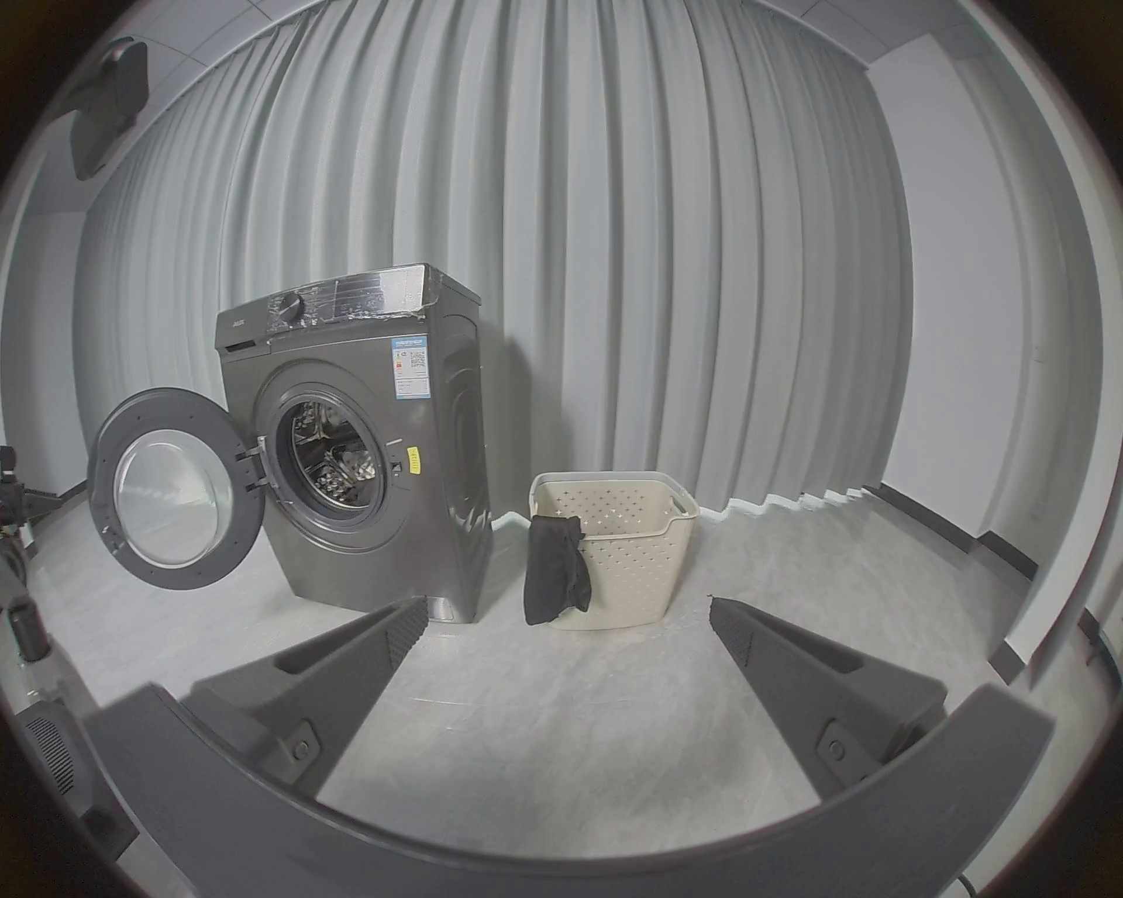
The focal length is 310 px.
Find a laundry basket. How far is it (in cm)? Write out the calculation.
Location: (637, 515)
Edge pixels: (613, 471), (616, 627)
Size in pixels = √((616 − 613)² + (627 − 471)²) = 156 px
Actual size ≈ 42.5 cm
Distance from the camera = focal length × actual size ÷ size in pixels = 310 × 42.5 ÷ 156 = 84.5 cm
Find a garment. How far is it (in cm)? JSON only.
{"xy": [555, 584], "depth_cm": 62.1}
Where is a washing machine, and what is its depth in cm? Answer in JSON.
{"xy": [345, 441], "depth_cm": 85.0}
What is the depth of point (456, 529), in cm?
64.2
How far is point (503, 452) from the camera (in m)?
1.13
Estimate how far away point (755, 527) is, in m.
1.18
